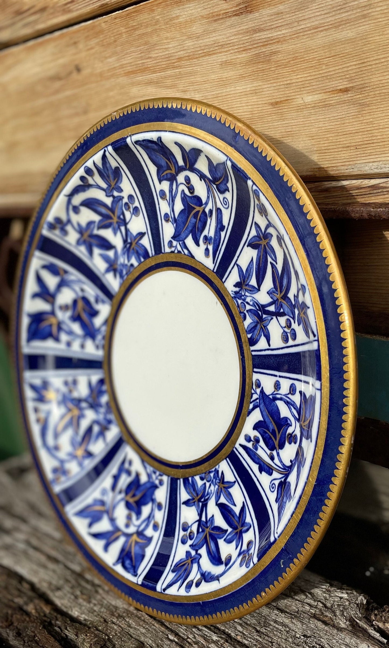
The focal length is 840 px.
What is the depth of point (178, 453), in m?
0.383
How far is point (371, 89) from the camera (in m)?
0.331
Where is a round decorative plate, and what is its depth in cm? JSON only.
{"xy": [186, 360], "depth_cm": 37.9}
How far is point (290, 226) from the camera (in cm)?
31.8
